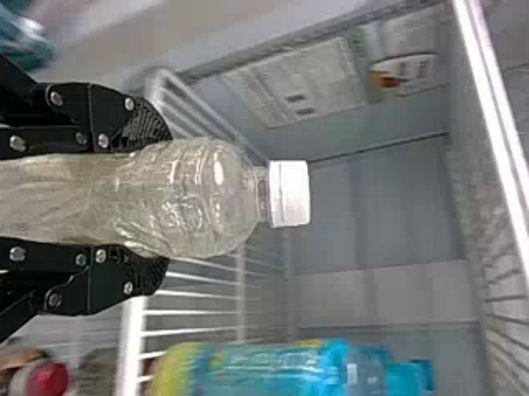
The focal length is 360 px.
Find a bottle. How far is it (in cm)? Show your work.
Location: (172, 200)
Edges: (148, 146), (148, 254)
Size in the image = 254 - 146 = 108 px
Actual size ≈ 4.6 cm
Depth = focal length * actual size / size in the image = 360 * 4.6 / 108 = 15.3 cm
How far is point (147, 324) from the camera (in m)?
0.317
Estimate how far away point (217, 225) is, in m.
0.148
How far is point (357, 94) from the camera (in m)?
0.444
